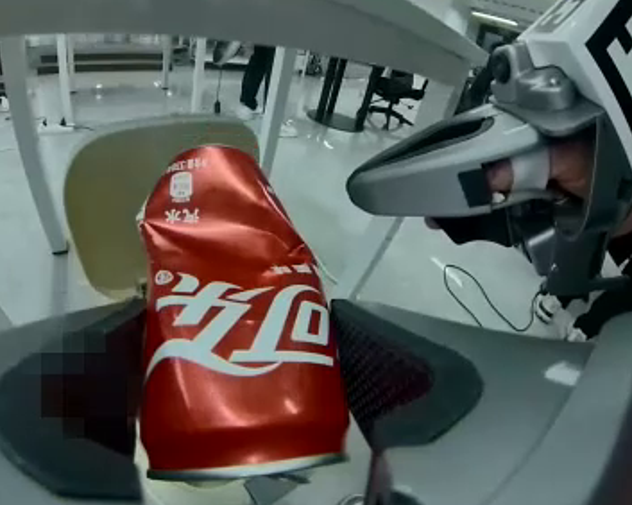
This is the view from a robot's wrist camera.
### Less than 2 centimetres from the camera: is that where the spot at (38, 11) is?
Nope.

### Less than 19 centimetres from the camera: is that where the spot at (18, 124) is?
Nope.

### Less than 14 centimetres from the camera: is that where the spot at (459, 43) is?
Nope.

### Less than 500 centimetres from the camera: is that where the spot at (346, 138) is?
Yep.

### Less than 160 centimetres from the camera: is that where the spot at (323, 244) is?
Yep.

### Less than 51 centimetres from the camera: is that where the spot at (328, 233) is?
Nope.

